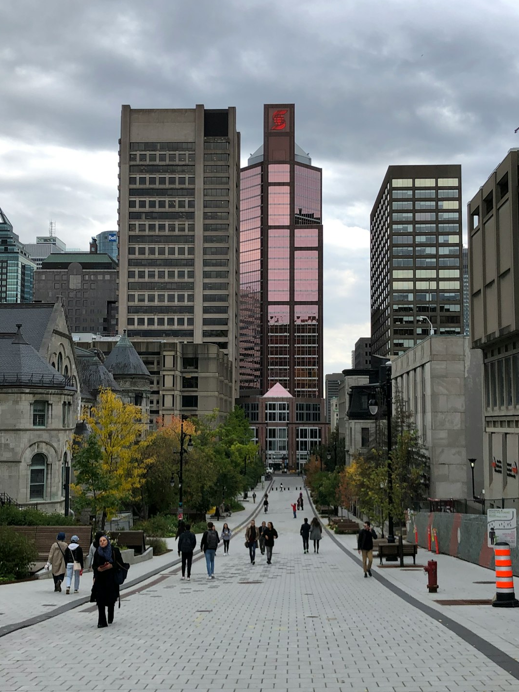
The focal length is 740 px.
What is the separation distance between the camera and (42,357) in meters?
48.1

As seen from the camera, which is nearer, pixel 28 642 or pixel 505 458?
pixel 28 642

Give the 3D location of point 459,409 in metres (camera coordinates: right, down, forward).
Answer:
(13.44, 4.26, 50.00)

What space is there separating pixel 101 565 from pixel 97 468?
20578 millimetres

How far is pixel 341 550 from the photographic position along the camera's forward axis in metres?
36.1

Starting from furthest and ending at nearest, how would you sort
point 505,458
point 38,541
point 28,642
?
1. point 505,458
2. point 38,541
3. point 28,642

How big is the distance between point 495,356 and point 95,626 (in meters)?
28.1

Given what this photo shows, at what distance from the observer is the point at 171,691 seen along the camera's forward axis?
9508 mm

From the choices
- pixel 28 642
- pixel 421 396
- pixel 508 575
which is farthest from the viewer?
pixel 421 396

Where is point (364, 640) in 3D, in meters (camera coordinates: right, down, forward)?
(1.79, 5.05, 12.73)

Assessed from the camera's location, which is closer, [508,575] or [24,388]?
[508,575]

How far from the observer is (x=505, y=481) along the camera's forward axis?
119 ft

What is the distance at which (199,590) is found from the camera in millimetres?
20687

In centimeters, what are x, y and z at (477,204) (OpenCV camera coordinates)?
(1138, -739, 3884)

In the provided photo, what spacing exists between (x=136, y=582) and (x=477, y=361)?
33.9 m

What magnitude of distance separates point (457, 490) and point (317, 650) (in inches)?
1578

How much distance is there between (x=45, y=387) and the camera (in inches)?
1743

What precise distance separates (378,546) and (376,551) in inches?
138

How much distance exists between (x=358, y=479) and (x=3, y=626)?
33.1 m

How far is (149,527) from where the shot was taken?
128 feet

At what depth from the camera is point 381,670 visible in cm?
1046

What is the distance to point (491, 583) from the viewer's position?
68.6 ft

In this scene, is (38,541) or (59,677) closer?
(59,677)
